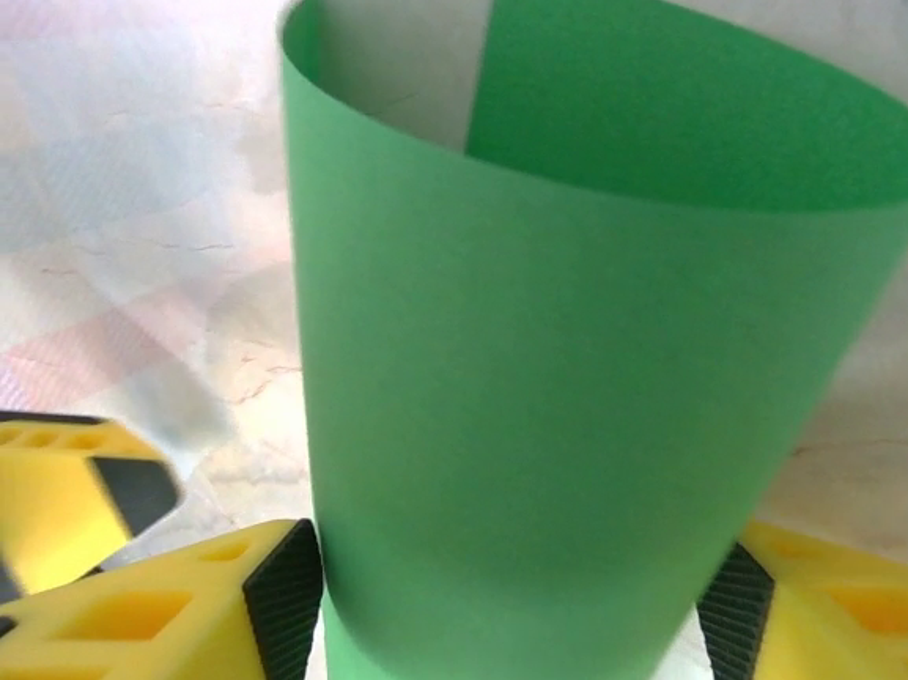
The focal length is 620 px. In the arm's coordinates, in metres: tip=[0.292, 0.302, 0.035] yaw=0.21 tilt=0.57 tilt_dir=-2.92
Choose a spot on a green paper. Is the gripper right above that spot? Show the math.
Green paper: pixel (578, 326)
Going straight down, the gripper lands at: (505, 550)
Error right in the picture: about 0.016 m
Error up in the picture: about 0.049 m
Picture right, in the arm's axes = (cos(yaw), sin(yaw)) = (cos(0.21), sin(0.21)) = (0.978, 0.208)
Picture up, in the arm's axes = (-sin(yaw), cos(yaw)) = (-0.208, 0.978)
Move = error right * picture right + error up * picture up = 0.016 * (0.978, 0.208) + 0.049 * (-0.208, 0.978) = (0.005, 0.051) m
New position = tip + move = (0.292, 0.302) + (0.005, 0.051) = (0.297, 0.353) m
Distance to move = sqrt(0.005^2 + 0.051^2) = 0.051 m
Lined up (within 0.02 m)? 0.051 >= 0.02, so no
